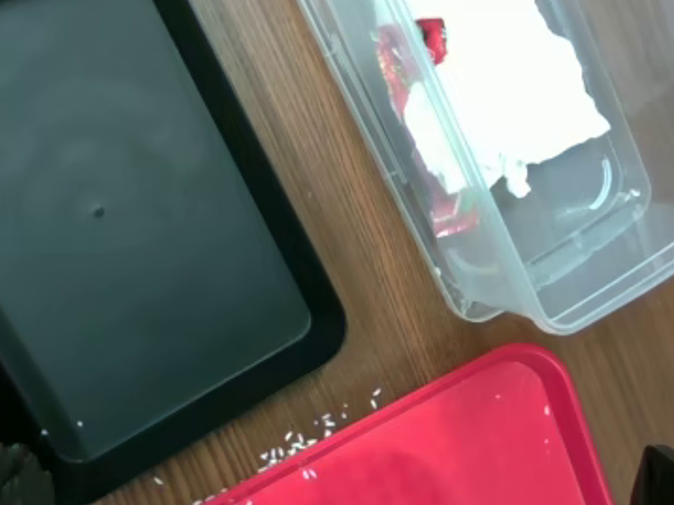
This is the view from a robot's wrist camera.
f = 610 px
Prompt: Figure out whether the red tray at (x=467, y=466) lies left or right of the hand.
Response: Right.

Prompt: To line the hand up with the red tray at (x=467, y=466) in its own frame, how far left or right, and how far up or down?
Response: 8.7 cm right / 24.0 cm down.

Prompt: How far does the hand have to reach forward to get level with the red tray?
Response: Approximately 24.6 cm.

